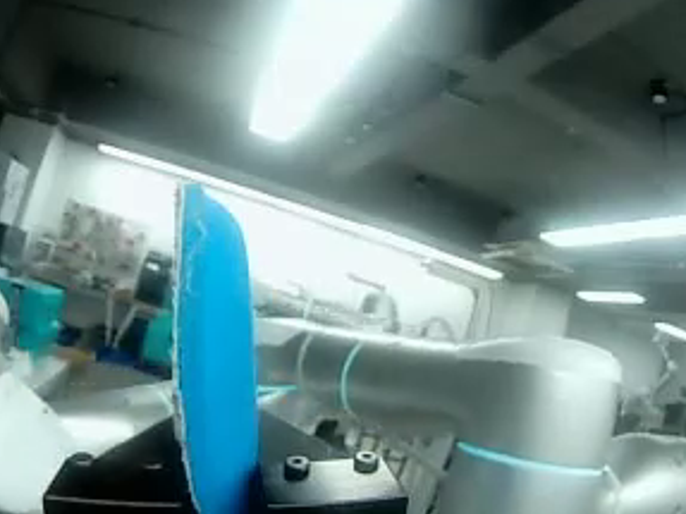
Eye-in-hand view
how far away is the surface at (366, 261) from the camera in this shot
627 cm.

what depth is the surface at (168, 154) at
533 cm.

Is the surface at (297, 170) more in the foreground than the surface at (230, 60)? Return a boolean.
False

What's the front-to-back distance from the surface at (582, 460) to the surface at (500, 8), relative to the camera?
237 cm.

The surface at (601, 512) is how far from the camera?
32 cm.

